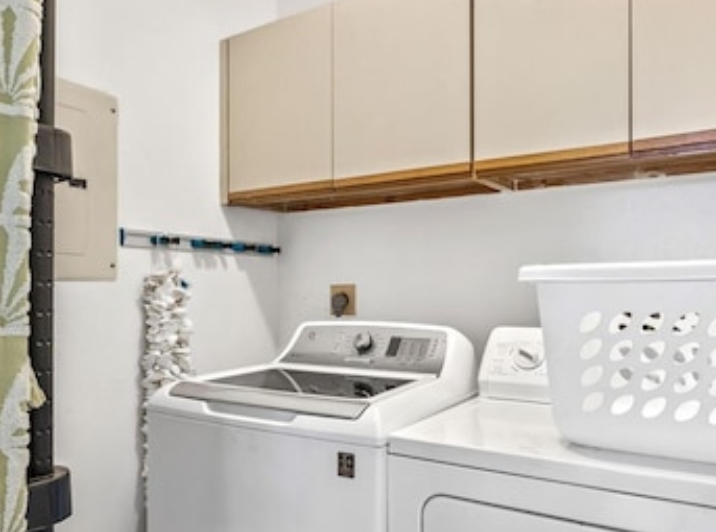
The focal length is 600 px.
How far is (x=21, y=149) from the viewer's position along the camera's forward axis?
0.75 metres

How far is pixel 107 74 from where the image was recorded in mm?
1947

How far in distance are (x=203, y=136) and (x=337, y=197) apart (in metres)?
0.54

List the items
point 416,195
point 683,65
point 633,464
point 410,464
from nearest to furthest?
point 633,464 < point 410,464 < point 683,65 < point 416,195

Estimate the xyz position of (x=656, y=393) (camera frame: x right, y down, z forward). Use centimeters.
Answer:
(53, 23, 103)

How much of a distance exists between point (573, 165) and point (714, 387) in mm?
805

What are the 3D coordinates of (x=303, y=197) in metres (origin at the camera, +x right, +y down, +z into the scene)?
(-0.18, -0.23, 2.15)

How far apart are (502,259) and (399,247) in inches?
15.7

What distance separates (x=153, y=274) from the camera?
6.72 ft

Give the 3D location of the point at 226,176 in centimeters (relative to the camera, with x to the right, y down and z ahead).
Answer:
(-48, -32, 228)

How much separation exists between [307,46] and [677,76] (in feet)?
3.86

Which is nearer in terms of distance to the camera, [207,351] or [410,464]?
[410,464]

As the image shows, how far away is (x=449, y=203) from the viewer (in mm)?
2134

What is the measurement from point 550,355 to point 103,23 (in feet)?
5.44

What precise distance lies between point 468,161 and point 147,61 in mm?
1109

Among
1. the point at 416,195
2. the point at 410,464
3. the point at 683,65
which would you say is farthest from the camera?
the point at 416,195

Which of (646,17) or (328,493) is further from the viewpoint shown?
(646,17)

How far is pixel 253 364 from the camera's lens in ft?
7.83

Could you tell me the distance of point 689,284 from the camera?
3.29 feet

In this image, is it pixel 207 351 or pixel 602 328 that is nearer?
pixel 602 328

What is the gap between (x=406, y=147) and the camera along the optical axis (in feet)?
6.13

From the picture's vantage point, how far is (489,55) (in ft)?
5.67

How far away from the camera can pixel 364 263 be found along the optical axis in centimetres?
231
